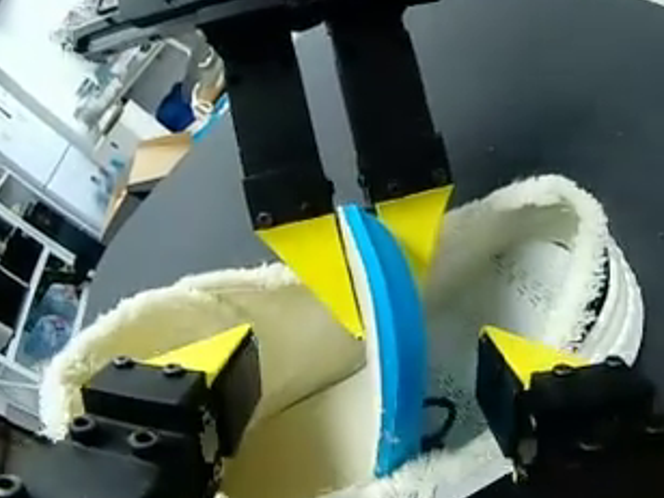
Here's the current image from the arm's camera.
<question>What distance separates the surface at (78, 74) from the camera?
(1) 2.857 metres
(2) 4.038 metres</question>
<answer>2</answer>
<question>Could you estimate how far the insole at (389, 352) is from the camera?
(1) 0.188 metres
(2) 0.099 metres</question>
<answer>2</answer>
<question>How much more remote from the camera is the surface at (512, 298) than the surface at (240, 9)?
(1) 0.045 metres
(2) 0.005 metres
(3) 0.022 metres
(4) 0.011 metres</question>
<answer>1</answer>
